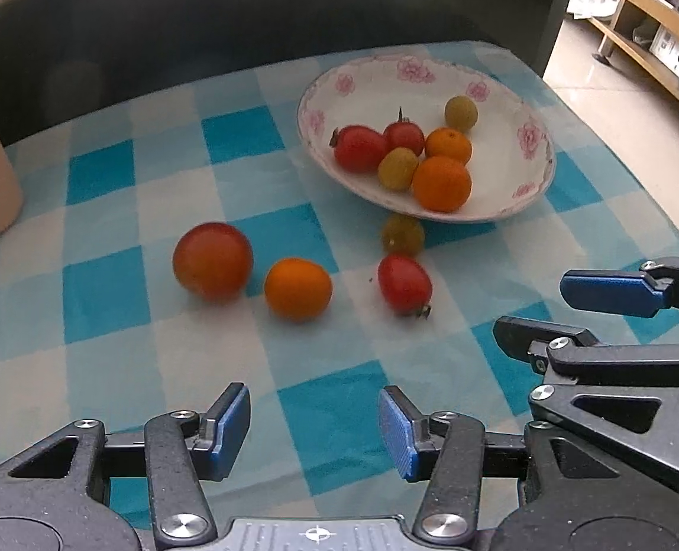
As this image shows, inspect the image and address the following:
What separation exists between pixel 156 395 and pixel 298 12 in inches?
12.50

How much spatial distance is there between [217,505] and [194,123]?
281 mm

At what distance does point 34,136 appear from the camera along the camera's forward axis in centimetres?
31.5

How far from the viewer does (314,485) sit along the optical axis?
0.191 metres

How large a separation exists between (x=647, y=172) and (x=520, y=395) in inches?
36.30

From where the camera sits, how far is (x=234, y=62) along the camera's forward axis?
1.150 feet

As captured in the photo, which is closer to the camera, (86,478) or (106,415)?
(86,478)

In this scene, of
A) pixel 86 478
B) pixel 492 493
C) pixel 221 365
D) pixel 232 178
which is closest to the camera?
pixel 86 478

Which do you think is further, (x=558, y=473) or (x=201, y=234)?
(x=201, y=234)

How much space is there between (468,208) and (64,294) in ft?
0.864

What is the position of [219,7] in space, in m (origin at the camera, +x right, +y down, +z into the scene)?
(-0.093, -0.217, 0.298)

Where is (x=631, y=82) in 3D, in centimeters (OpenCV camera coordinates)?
(93.6, -62.1, 108.6)

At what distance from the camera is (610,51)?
43.26 inches

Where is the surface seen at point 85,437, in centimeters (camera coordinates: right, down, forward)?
(-5.7, 3.6, 8.3)

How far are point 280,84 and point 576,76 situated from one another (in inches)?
43.26

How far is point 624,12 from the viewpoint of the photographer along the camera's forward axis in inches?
37.94

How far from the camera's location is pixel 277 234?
0.892ft

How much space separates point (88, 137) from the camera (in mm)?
316

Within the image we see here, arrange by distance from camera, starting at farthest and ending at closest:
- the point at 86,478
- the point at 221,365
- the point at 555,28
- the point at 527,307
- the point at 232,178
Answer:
1. the point at 555,28
2. the point at 232,178
3. the point at 527,307
4. the point at 221,365
5. the point at 86,478

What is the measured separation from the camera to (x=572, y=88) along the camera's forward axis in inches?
39.48

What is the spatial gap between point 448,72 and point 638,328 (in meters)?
0.251

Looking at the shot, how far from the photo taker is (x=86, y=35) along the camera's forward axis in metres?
0.267
